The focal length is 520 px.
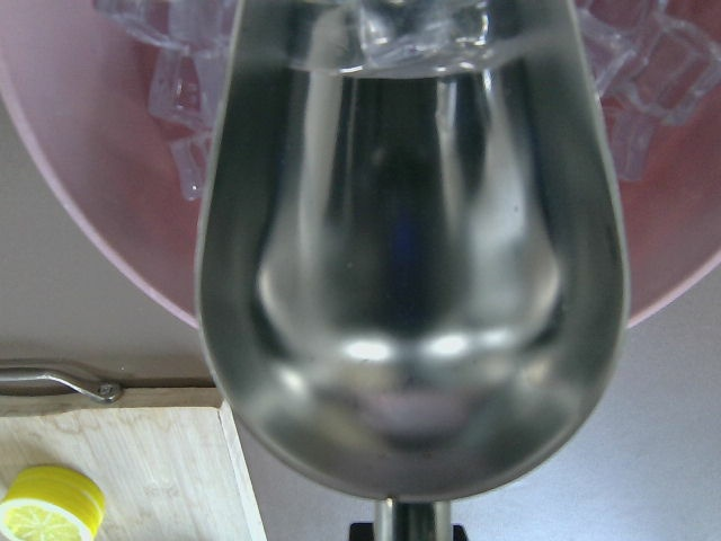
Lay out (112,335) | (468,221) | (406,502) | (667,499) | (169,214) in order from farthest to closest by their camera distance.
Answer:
1. (667,499)
2. (112,335)
3. (169,214)
4. (468,221)
5. (406,502)

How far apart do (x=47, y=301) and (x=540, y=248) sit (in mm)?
255

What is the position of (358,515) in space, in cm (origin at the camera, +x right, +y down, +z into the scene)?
(-0.2, 16.8, 35.6)

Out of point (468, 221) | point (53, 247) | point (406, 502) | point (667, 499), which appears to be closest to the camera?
point (406, 502)

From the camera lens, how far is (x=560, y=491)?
34.2 centimetres

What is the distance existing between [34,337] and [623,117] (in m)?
0.302

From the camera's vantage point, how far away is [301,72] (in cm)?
13.6

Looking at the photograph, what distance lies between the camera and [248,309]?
127mm

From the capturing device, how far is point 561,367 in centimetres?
13.4

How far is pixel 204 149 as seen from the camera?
0.166 m

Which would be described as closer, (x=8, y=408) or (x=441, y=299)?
(x=441, y=299)

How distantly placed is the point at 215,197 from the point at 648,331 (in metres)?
0.241

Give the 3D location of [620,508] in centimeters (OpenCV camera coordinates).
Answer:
(17.3, 16.1, 34.8)

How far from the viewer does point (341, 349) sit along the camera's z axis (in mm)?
132

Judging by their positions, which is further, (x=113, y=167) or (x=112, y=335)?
(x=112, y=335)

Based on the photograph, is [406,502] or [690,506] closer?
[406,502]

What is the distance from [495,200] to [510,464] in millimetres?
66

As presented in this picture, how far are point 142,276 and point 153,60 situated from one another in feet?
0.224

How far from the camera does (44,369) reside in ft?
0.960

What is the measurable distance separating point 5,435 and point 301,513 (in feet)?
0.623

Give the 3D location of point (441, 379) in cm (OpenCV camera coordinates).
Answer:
(2.0, 2.8, 13.0)

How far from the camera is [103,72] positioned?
0.151 metres

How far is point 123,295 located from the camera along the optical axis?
27.0cm
